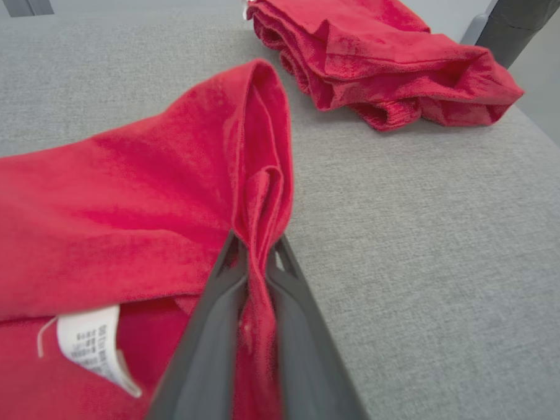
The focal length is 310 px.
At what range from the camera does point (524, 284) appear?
6.49 inches

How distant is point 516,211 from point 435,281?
83 mm

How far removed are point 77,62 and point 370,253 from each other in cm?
24.4

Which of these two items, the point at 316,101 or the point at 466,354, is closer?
the point at 466,354

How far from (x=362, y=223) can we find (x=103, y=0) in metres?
0.628

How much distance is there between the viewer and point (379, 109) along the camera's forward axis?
21.8 cm

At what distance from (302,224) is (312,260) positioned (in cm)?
2.0

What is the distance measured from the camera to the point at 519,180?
211mm

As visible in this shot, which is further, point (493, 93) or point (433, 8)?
point (433, 8)

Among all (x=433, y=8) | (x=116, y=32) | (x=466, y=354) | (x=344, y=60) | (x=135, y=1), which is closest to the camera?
(x=466, y=354)

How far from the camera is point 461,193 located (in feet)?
0.635

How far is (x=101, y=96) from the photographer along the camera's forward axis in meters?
0.190

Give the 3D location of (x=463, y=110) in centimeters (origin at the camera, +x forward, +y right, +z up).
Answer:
(22.2, 12.6, 6.9)

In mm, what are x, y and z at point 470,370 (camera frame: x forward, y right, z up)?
(135, 79, -67)

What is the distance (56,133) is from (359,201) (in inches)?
7.17

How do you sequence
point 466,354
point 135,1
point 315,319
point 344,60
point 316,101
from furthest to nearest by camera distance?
point 135,1 > point 316,101 > point 344,60 > point 466,354 > point 315,319

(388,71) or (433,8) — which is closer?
(388,71)

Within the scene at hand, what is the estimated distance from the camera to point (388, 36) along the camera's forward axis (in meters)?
0.187

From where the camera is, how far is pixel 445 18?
2.463 feet

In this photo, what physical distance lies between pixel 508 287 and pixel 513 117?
16.1cm

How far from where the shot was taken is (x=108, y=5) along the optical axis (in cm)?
51.3

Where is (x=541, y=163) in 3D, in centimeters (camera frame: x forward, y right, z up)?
(22.7, 18.1, 3.2)

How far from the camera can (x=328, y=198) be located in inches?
6.85
